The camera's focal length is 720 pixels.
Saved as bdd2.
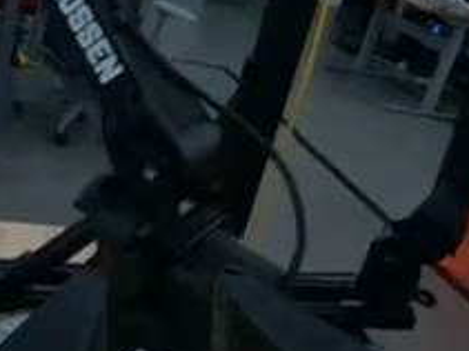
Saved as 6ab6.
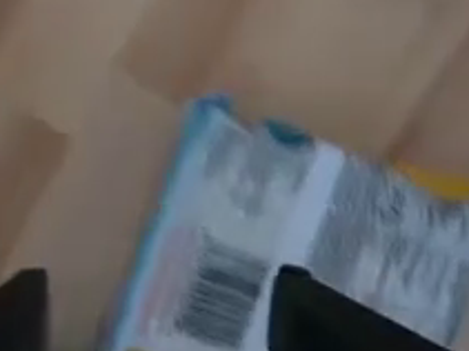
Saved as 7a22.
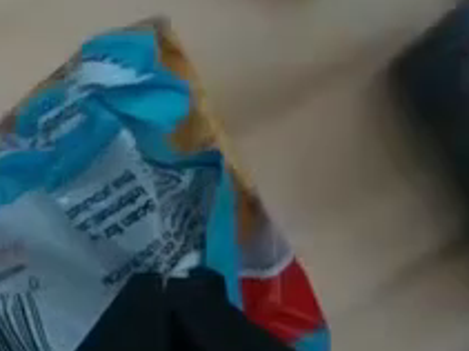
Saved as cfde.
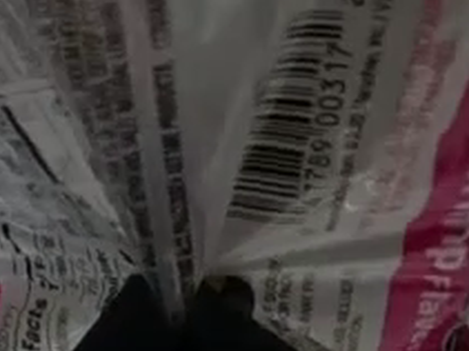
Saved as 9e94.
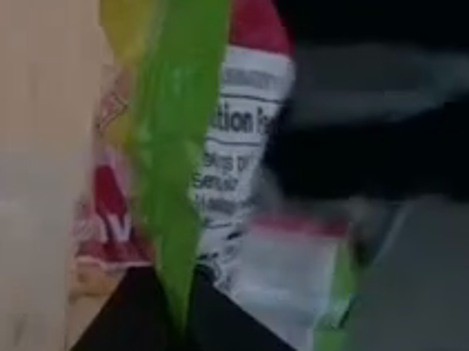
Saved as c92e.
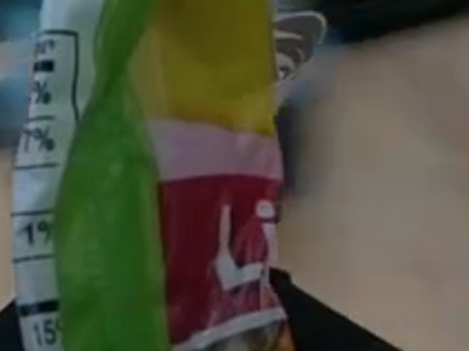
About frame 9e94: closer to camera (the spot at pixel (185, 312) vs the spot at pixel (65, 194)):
The spot at pixel (185, 312)
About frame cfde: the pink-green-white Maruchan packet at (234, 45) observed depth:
9.7 cm
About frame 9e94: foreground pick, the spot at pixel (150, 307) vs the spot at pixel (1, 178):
The spot at pixel (150, 307)
